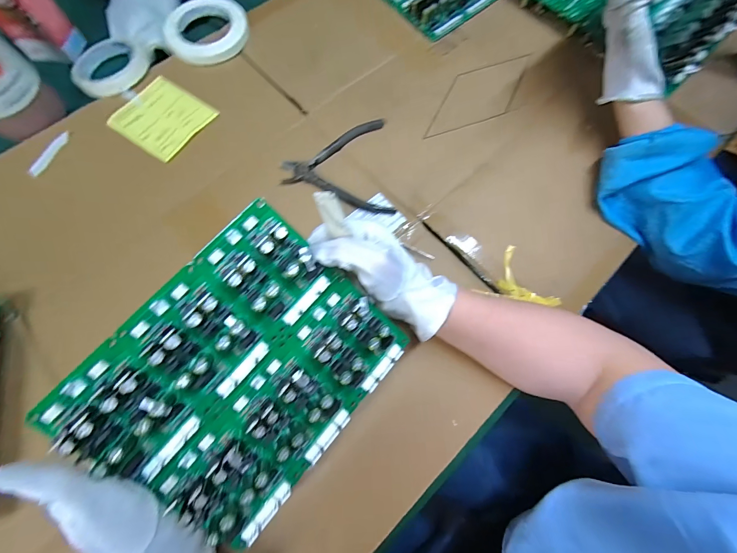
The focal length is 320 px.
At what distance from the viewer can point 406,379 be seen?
0.329m

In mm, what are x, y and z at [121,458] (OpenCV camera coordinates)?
(-161, 118, 205)

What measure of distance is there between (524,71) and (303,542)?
634 mm

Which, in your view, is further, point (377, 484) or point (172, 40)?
point (172, 40)

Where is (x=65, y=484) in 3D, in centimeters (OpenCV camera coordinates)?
(-18.0, 12.3, 18.7)

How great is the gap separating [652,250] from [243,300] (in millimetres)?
460

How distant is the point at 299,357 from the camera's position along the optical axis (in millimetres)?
259

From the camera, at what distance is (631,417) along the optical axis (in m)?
0.243

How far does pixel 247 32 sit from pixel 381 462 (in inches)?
23.17

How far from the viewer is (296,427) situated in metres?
0.255

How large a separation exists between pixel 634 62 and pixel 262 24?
479 millimetres

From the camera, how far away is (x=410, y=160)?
411 millimetres

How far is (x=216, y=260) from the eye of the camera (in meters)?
0.235

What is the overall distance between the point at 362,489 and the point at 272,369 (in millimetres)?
165

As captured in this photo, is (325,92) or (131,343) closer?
(131,343)

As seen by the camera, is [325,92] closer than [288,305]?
No

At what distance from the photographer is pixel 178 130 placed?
41.6cm

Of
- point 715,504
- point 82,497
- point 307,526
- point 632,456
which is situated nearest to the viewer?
point 715,504

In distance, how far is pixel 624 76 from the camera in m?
0.346

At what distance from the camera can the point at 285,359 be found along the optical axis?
0.835ft

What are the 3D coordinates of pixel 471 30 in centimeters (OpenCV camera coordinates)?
(15.6, -37.2, 47.7)

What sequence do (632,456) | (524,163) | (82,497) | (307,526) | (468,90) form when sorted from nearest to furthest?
(82,497) → (632,456) → (307,526) → (524,163) → (468,90)

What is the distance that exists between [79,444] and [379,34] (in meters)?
0.557
